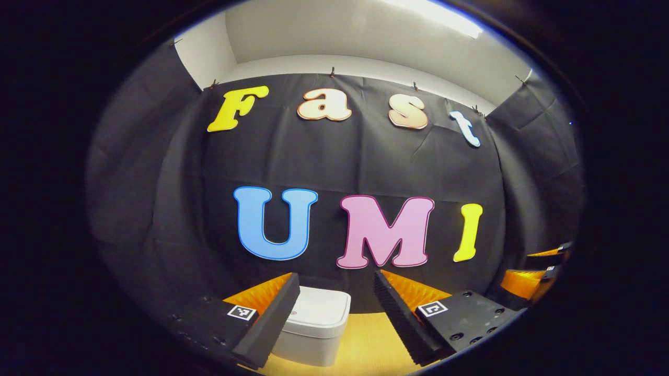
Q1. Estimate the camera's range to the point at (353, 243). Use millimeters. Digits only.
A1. 566

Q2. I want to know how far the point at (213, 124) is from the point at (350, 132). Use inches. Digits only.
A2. 27.7

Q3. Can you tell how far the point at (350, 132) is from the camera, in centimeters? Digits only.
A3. 63.0

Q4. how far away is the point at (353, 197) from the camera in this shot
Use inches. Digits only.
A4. 22.9

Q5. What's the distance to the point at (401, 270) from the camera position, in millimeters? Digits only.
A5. 545

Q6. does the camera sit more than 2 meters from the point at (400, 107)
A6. No.

